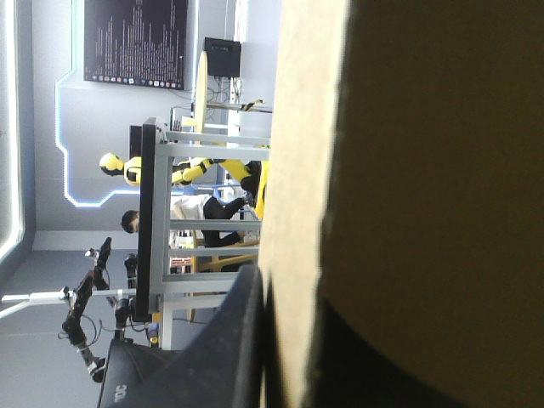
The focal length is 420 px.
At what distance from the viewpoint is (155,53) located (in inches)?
202.39

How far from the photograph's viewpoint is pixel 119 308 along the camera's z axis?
183.6 centimetres

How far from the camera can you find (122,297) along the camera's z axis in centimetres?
206.1

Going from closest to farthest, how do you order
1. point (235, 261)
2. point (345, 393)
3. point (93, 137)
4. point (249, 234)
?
point (345, 393) < point (235, 261) < point (249, 234) < point (93, 137)

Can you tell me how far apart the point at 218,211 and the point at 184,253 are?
3.441 ft

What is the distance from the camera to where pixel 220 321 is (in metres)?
0.085

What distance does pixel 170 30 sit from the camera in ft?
16.845

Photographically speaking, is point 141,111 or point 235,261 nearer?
point 235,261

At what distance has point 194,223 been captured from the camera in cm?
264.6

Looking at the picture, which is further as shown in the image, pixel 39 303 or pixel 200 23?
pixel 200 23

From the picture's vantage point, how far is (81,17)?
485.1 centimetres

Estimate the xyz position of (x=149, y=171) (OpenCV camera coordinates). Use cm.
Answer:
(-44.0, -4.4, 154.9)

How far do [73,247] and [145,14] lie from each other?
304.7 centimetres

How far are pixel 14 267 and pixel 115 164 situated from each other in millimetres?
2437

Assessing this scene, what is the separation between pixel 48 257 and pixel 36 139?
143.3cm

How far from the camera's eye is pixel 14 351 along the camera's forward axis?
10.570 feet

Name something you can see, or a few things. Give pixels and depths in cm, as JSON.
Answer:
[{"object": "board", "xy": [399, 170], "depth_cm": 8.5}]

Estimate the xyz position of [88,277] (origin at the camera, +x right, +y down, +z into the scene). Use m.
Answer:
(-0.785, 0.413, 1.849)
